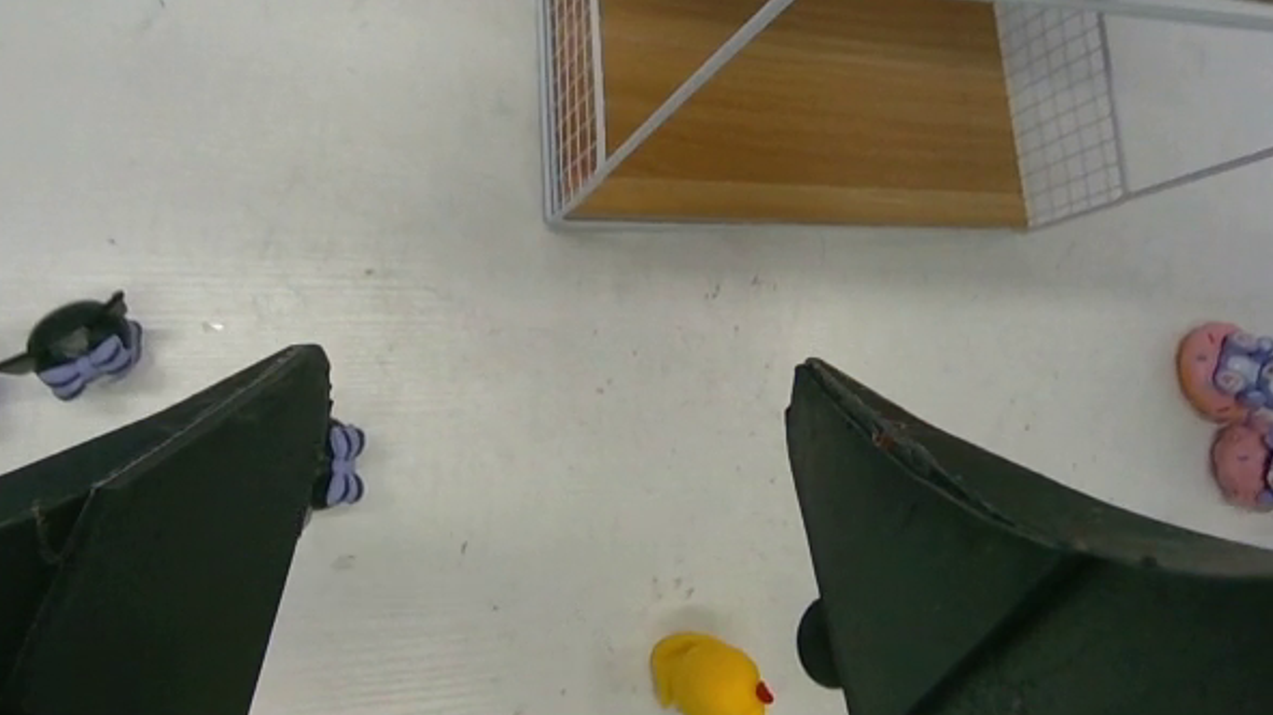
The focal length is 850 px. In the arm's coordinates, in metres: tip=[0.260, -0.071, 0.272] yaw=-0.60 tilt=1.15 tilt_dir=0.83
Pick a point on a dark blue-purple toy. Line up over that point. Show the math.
Dark blue-purple toy: pixel (87, 341)
Where the gripper would land: (405, 435)
Offset right in the image ≈ -0.125 m
Offset up in the image ≈ 0.029 m
Image right, in the arm's axes = (cos(yaw), sin(yaw)) = (cos(-0.60), sin(-0.60)) = (0.825, -0.565)
Image up, in the arm's axes = (-sin(yaw), cos(yaw)) = (0.565, 0.825)
Move = offset right * image right + offset up * image up = -0.125 * (0.825, -0.565) + 0.029 * (0.565, 0.825) = (-0.087, 0.095) m
New position = tip + move = (0.260, -0.071) + (-0.087, 0.095) = (0.173, 0.024) m
Length of the move = sqrt((-0.087)^2 + 0.095^2) = 0.129 m
Lined up before moving (within 0.02 m)? 0.129 >= 0.02, so no
